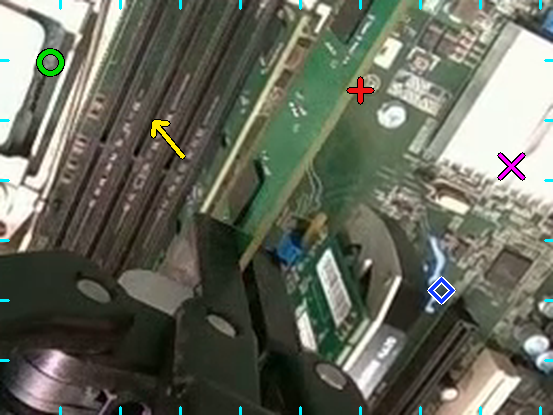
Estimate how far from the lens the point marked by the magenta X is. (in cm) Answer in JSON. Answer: {"answer_cm": 25.6}
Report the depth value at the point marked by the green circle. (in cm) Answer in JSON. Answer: {"answer_cm": 23.5}
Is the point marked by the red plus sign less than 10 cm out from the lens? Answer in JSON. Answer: {"answer": false}
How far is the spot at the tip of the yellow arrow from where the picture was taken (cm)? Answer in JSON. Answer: {"answer_cm": 24.8}
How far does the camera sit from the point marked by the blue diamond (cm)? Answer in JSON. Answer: {"answer_cm": 28.0}
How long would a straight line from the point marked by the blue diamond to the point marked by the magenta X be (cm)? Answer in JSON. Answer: {"answer_cm": 4.7}
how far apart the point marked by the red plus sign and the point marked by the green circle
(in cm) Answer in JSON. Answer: {"answer_cm": 8.9}
